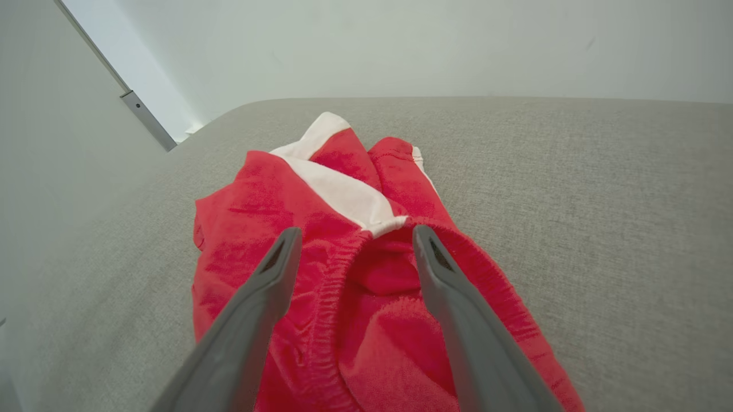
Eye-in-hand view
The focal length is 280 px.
(1) Less than 7 inches between the lens and the elastic waistband at (338,269)? Yes or no?
Solution: Yes
(2) Less than 9 inches between the lens and the surface at (595,291)? Yes or no?
Solution: Yes
(3) Less than 10 inches between the lens and the surface at (295,177)? Yes or no?
Solution: Yes
(4) Less than 9 inches between the lens and the surface at (526,278)? Yes or no?
Solution: Yes
